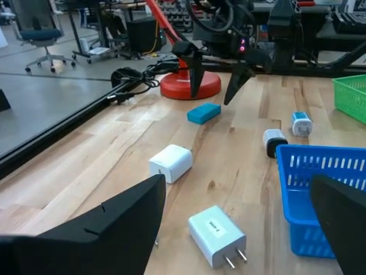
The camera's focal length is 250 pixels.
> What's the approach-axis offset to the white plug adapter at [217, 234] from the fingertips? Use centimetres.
7.9 cm
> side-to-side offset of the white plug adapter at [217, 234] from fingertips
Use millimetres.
left 11 mm
